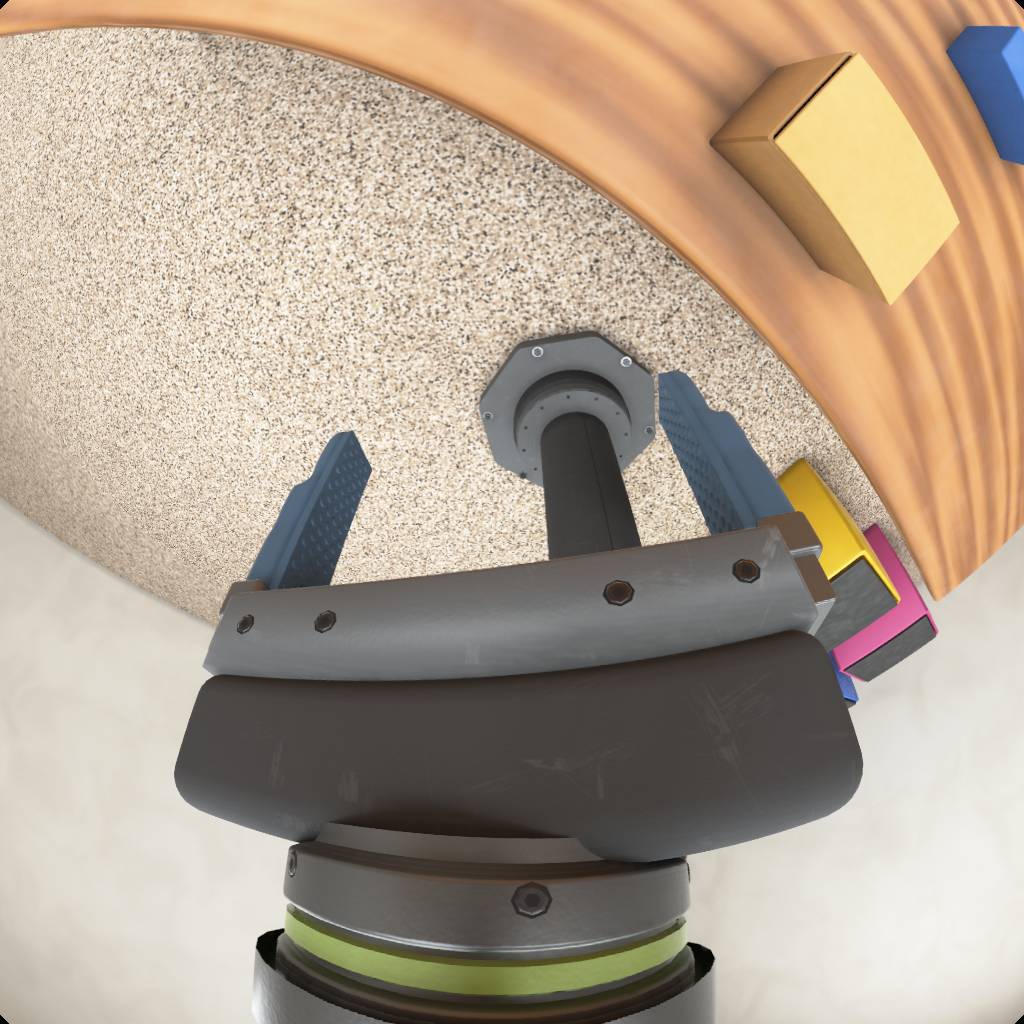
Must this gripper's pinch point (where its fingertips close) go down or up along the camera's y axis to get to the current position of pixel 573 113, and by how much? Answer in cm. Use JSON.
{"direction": "up", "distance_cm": 15.0}

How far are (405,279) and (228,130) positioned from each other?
2.036 ft

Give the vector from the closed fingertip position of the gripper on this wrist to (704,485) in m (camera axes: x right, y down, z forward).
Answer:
(0.054, 0.025, -0.044)

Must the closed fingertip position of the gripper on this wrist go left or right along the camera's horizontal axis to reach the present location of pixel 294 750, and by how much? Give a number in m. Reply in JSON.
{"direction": "left", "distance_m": 0.029}

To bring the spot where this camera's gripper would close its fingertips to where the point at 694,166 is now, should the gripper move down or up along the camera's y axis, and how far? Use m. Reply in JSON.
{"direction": "up", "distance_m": 0.135}

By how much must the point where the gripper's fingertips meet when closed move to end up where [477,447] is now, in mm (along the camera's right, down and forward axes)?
(-94, -150, 1057)

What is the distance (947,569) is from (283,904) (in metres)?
2.619

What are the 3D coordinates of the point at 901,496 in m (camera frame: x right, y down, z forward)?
(0.367, -0.015, 0.291)

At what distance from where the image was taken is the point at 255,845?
138.6 cm

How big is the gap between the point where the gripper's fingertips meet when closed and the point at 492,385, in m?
0.919

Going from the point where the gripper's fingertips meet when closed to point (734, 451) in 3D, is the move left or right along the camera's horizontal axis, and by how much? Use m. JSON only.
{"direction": "right", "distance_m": 0.059}

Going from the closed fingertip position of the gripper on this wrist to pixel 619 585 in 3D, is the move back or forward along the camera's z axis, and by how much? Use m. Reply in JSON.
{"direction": "back", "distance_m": 0.088}

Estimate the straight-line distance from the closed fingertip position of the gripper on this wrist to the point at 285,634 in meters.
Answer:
0.105

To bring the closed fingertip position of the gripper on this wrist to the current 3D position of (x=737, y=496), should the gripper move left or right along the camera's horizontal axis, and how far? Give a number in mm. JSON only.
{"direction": "right", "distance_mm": 54}

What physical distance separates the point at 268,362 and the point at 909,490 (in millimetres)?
1318

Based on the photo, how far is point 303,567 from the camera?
11.2 cm

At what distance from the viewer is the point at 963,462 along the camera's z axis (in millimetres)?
258

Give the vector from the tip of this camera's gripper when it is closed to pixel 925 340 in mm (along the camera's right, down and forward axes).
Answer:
(298, -90, 39)

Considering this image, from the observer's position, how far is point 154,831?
3.654 feet

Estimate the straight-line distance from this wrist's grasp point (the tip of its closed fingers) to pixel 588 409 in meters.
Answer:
0.856
